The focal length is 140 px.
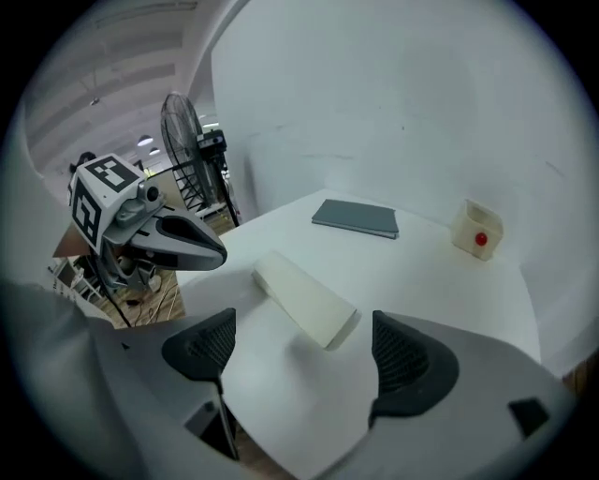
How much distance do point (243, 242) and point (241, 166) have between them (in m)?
1.206

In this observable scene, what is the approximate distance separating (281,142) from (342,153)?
409 millimetres

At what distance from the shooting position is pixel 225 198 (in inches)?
43.47

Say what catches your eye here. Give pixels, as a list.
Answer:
- fan (187, 130)

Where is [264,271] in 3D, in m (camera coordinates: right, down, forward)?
(-0.064, 0.055, 0.238)

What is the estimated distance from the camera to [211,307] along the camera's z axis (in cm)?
21.4

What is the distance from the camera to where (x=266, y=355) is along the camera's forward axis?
0.511 ft

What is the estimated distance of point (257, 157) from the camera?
3.163ft

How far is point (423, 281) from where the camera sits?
0.714ft

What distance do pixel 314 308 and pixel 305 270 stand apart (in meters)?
0.095

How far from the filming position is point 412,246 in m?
0.295

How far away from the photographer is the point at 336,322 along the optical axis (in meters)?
0.165

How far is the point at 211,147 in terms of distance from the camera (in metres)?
0.741

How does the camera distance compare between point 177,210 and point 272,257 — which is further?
point 272,257

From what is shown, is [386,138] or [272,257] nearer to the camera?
[272,257]

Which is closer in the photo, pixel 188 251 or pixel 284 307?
pixel 188 251

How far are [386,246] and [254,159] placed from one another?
112.2 centimetres

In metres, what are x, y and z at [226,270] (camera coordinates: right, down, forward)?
(-0.162, 0.066, 0.282)
